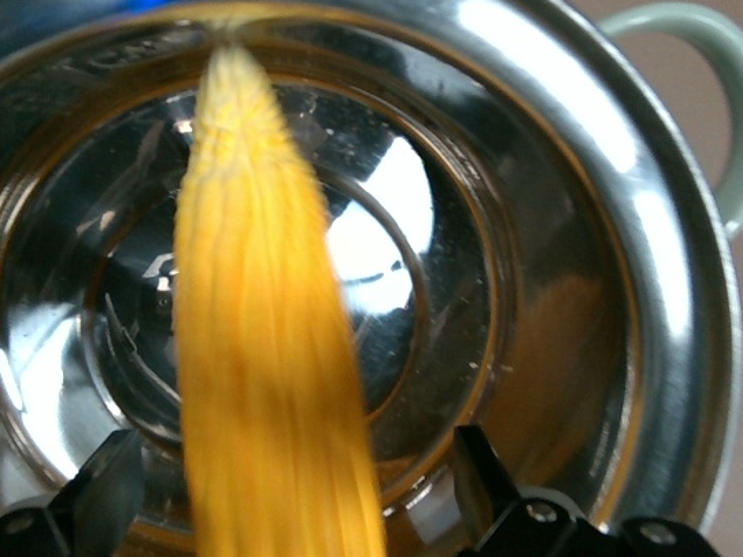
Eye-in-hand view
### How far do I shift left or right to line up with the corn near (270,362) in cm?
left by 0.6

